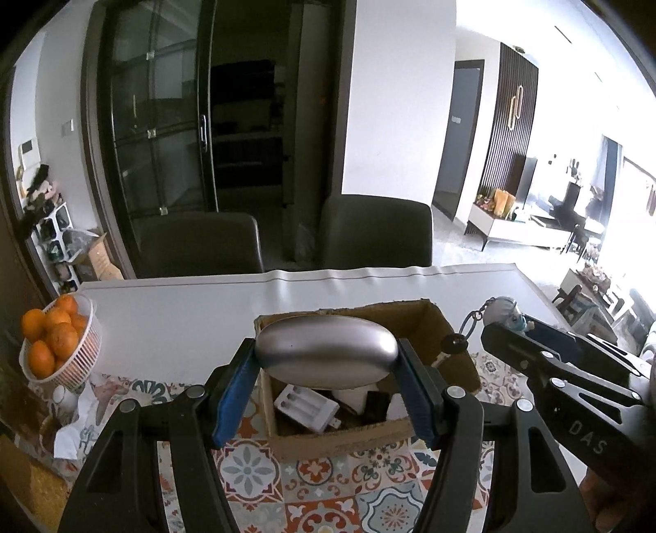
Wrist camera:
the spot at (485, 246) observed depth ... 2.36 m.
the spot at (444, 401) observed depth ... 0.07 m.
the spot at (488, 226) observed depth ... 2.13 m.
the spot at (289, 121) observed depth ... 1.27 m.
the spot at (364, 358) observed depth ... 0.09 m.
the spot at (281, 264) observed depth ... 1.80 m.
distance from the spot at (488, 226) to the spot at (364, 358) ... 2.68 m.
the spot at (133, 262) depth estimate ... 1.47 m.
